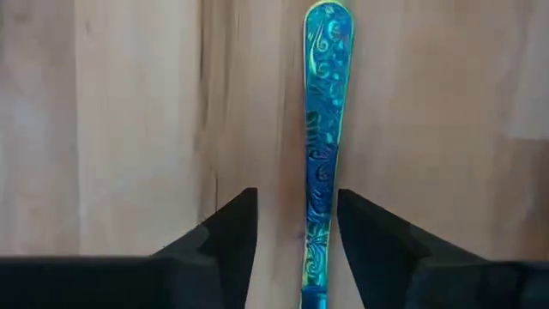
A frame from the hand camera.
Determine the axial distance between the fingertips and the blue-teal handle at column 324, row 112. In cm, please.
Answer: 1.1 centimetres
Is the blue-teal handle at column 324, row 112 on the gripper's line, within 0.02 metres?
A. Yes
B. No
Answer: B
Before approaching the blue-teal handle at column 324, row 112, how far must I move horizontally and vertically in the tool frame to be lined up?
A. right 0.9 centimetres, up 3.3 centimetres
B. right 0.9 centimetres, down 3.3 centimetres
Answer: A
